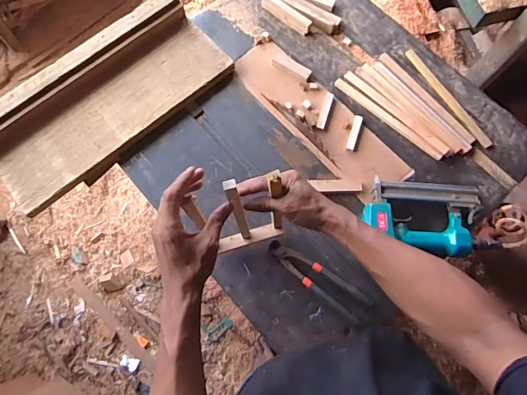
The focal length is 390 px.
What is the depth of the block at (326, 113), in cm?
85.8
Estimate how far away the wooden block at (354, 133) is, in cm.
84.2
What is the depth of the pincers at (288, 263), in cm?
74.7
